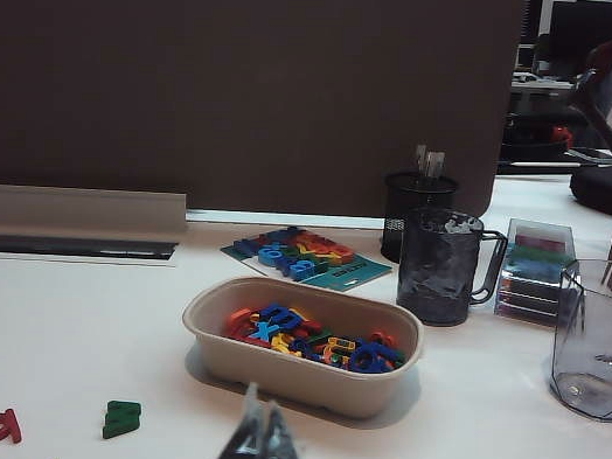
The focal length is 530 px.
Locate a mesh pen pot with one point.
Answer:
(417, 208)

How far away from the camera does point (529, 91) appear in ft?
12.050

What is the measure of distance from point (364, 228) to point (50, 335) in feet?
1.423

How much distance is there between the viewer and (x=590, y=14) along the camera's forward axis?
3742 millimetres

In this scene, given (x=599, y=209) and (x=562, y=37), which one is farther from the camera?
(x=562, y=37)

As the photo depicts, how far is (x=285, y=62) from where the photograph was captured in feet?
2.193

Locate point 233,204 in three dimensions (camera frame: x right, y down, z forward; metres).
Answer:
(-0.102, -0.034, 0.743)

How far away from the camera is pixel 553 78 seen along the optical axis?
3.845 m

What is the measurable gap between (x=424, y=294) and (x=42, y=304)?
1.215 feet

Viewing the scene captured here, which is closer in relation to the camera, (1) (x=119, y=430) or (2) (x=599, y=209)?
(1) (x=119, y=430)

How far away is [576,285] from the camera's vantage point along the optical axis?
1.268ft

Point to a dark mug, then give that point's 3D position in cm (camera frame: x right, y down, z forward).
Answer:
(440, 266), at (12.6, 3.5, 49.6)

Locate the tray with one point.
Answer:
(284, 371)

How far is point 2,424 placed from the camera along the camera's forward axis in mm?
369

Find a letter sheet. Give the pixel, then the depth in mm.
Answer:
(304, 257), 630 mm

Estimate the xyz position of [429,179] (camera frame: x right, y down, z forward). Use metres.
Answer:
(0.157, -0.064, 0.675)

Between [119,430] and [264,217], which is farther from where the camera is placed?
[264,217]

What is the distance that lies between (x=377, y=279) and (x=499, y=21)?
0.354 metres

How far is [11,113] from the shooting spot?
2.282 feet

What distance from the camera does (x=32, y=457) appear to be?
344mm

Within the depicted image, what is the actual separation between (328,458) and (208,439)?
0.082 m
